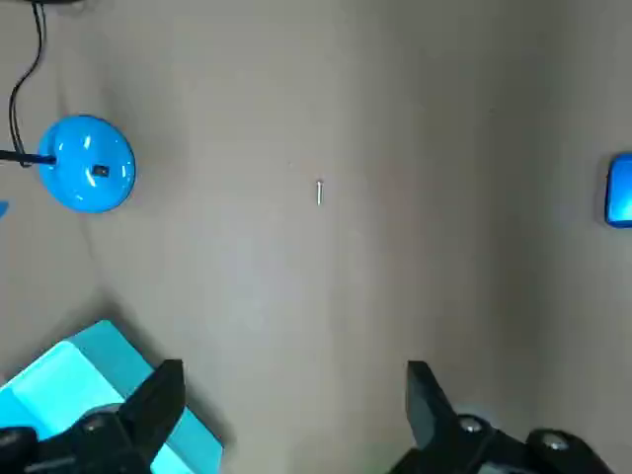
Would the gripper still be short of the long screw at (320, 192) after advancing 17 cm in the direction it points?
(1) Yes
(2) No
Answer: 1
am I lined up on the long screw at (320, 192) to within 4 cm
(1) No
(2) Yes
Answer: 1
